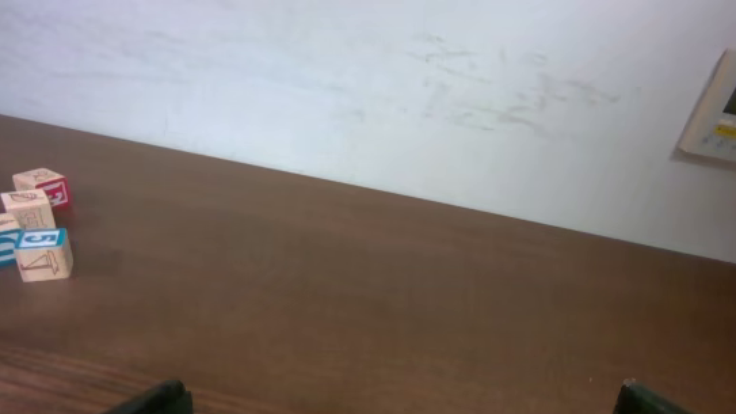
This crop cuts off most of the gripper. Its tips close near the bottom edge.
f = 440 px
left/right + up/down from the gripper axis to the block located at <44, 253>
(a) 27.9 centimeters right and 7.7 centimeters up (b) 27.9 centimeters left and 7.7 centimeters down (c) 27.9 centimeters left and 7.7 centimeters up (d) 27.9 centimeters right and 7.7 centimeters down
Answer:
(b) 27.9 centimeters left and 7.7 centimeters down
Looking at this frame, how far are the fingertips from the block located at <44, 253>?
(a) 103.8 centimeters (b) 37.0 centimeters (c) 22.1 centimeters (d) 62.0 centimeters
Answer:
(b) 37.0 centimeters
